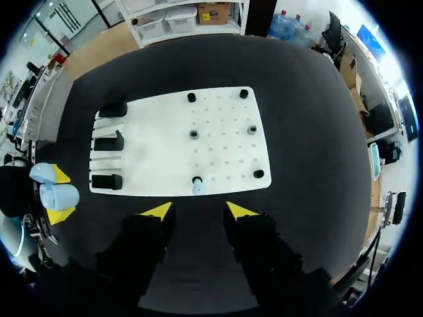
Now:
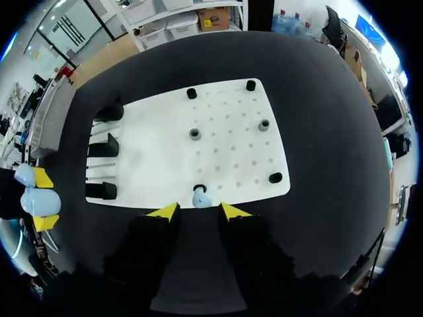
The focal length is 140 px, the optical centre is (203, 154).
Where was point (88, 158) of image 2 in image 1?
[92, 151]
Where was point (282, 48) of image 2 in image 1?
[277, 56]
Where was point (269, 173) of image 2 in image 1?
[253, 169]
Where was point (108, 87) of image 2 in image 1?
[109, 82]
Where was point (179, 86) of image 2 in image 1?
[180, 89]
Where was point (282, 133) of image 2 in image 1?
[267, 137]
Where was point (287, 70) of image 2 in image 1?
[279, 79]
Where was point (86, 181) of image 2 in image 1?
[91, 172]
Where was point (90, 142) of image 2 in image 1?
[94, 135]
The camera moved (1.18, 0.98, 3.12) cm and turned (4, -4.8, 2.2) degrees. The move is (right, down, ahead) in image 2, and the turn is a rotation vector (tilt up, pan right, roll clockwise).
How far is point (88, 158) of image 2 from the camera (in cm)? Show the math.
In image 1: (92, 151)
Lens distortion: too large to triangulate
Depth by eye ≈ 18.4 cm
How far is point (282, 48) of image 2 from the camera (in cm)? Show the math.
In image 1: (277, 56)
Lens distortion: too large to triangulate
Depth by eye ≈ 19.0 cm
